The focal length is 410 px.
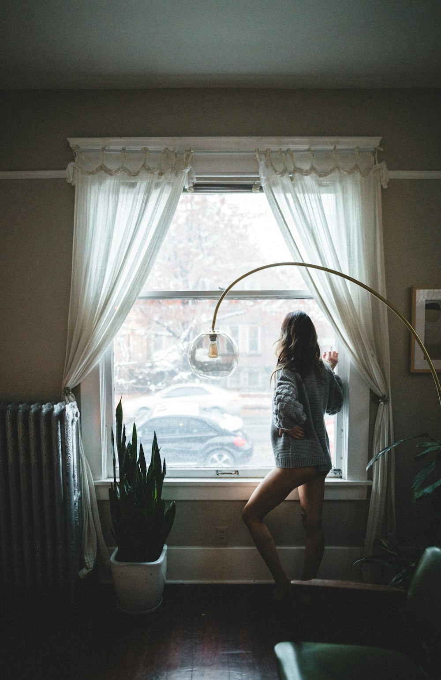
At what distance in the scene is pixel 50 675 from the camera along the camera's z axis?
1.83 m

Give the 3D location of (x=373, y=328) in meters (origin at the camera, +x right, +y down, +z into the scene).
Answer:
(0.91, -0.07, 2.44)

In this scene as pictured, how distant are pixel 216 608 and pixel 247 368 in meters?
1.37

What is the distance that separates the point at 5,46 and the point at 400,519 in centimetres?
343

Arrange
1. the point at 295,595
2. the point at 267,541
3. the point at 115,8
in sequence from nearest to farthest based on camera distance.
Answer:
the point at 295,595
the point at 115,8
the point at 267,541

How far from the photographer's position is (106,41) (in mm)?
2037

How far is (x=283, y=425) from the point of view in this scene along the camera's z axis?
212 centimetres

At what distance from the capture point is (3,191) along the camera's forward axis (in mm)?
2504

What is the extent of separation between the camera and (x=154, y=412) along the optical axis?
2.59m

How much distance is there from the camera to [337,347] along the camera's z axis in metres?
2.56

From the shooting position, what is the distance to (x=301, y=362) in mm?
2199

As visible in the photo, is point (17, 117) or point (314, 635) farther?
point (17, 117)

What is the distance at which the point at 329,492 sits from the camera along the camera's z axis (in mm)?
2508

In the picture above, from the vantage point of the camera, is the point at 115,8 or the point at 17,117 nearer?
the point at 115,8

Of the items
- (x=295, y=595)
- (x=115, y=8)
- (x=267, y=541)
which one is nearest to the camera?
(x=295, y=595)

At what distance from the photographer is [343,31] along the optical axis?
1981mm

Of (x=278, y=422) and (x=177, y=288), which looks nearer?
(x=278, y=422)

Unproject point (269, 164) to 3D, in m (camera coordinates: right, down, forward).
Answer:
(0.29, -1.04, 2.42)

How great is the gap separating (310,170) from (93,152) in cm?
130

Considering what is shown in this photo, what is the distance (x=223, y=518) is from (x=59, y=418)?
116cm

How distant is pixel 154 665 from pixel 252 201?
2.52 metres

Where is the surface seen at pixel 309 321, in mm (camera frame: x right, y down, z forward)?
(472, -96, 2172)

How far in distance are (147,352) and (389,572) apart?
1.97m
